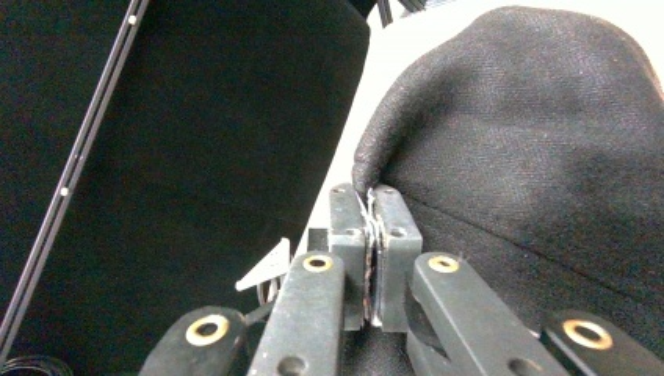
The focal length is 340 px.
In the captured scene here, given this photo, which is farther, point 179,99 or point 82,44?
point 179,99

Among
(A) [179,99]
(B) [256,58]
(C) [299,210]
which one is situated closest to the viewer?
(A) [179,99]

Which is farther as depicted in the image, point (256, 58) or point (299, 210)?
point (299, 210)

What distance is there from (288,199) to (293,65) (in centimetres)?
53.9

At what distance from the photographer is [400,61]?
65.0cm

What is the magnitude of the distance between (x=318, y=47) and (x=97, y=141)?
2.816ft

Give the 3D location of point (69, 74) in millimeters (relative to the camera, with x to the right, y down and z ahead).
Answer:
(-729, -316, 941)

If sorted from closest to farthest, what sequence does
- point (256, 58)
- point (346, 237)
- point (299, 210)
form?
point (346, 237), point (256, 58), point (299, 210)

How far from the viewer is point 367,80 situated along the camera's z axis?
0.712 metres

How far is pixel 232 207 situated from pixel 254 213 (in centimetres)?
9.4

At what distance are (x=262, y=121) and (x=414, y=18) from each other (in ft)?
2.529

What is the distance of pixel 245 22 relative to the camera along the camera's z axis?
1.193 m

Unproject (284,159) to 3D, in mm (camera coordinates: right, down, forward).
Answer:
(-190, -116, 1379)

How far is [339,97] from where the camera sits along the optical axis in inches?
58.06

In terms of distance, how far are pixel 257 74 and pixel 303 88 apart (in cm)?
19.6

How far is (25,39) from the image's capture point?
2.886 feet

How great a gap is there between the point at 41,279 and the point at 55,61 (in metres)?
0.640

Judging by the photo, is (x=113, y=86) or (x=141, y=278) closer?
(x=113, y=86)

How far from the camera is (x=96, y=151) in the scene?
1.024 m

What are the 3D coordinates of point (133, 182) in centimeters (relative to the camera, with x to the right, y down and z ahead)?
(-64.1, -1.7, 109.9)

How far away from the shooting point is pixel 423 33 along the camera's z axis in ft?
2.044

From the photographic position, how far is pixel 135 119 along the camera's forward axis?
3.488 ft

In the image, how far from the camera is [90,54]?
957mm
